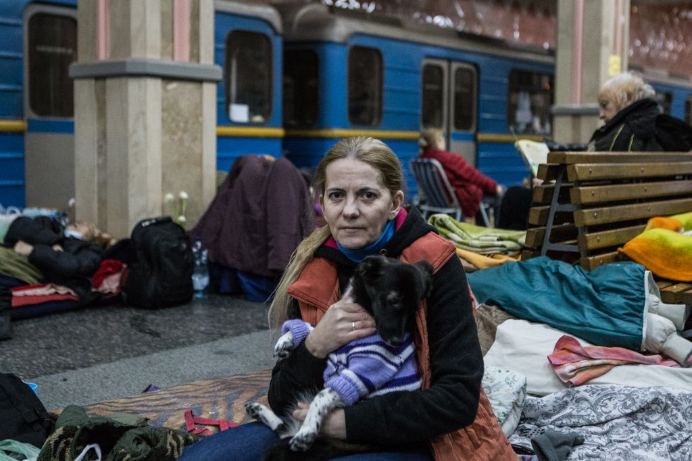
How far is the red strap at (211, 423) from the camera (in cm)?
370.1
